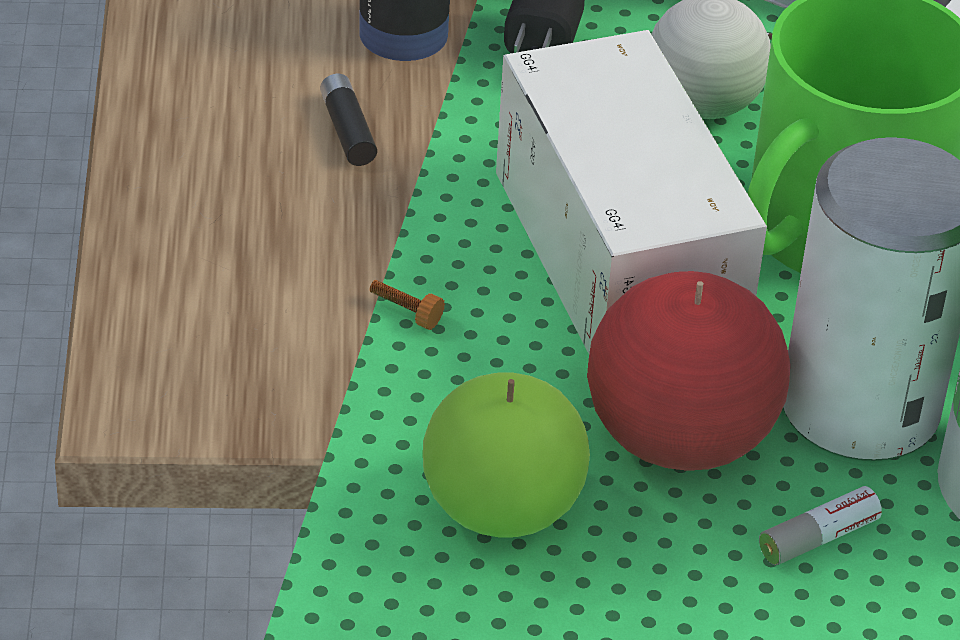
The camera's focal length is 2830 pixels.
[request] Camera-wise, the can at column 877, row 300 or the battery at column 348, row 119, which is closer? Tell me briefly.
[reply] That's the can.
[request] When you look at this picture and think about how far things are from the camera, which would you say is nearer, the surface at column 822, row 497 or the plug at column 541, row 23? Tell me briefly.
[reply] It looks like the surface at column 822, row 497 is nearer.
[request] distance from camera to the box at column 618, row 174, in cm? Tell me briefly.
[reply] The depth is 116.7 cm.
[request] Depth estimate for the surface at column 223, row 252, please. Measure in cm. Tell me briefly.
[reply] Roughly 122.3 cm.
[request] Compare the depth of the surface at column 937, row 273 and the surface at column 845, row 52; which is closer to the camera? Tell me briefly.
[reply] the surface at column 937, row 273
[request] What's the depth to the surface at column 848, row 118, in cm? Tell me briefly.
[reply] Depth: 116.5 cm.
